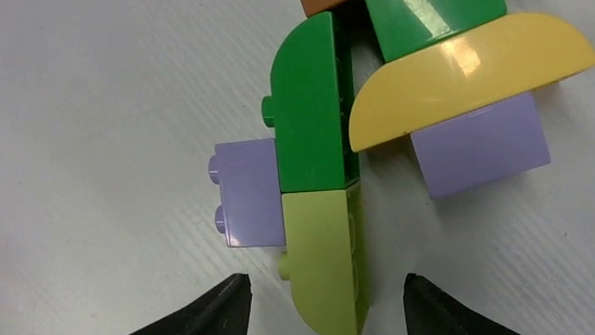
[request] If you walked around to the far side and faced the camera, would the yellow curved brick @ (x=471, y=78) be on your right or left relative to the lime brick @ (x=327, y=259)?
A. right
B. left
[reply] B
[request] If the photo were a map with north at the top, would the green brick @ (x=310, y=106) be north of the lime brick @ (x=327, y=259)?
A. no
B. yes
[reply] B
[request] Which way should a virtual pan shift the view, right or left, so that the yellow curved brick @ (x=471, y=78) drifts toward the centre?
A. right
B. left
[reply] A
